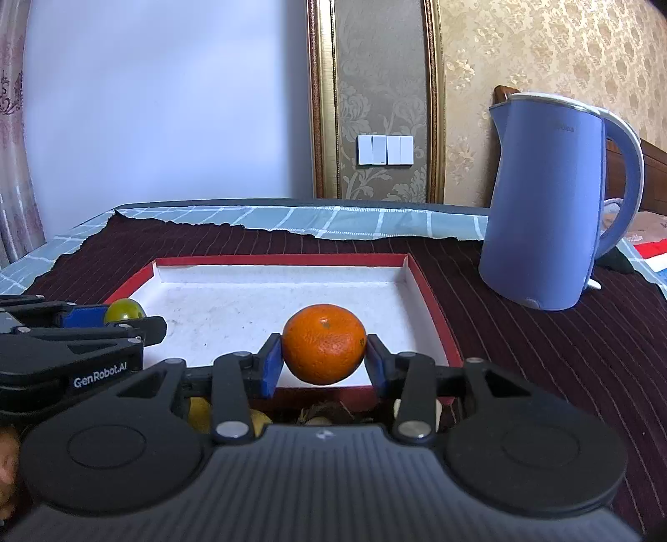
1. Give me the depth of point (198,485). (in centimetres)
3.9 cm.
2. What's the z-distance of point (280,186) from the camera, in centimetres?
It's about 99.0 cm away.
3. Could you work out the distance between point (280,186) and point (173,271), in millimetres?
~689 mm
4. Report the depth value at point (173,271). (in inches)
Roughly 13.9 in from the viewpoint.
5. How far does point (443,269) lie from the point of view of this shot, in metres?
Around 0.369 m.
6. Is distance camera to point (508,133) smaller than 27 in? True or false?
True.
